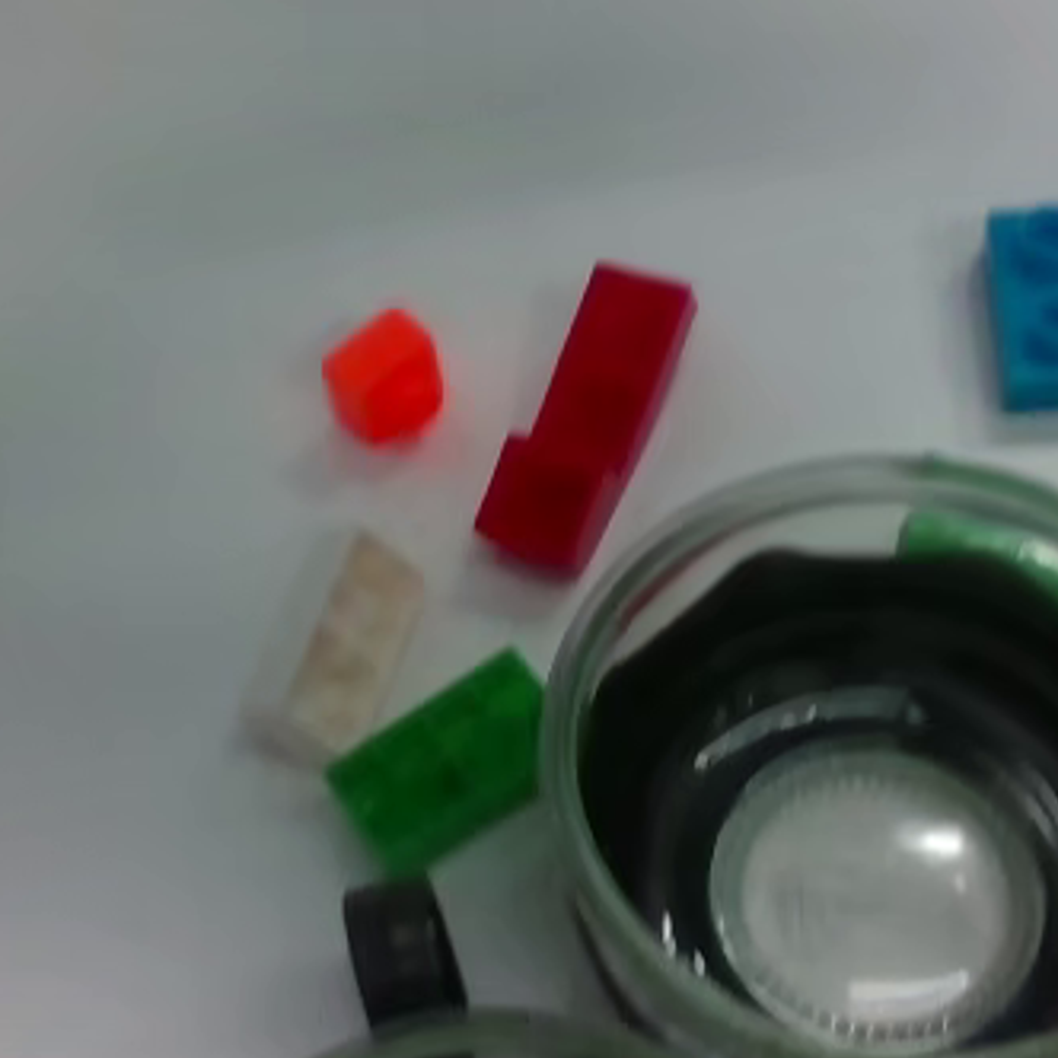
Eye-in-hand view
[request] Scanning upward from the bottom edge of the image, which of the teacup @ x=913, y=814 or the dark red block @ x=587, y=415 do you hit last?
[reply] the dark red block
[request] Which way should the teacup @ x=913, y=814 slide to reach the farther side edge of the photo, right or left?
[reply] left
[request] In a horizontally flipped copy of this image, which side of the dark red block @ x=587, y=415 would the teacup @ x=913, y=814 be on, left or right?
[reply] left
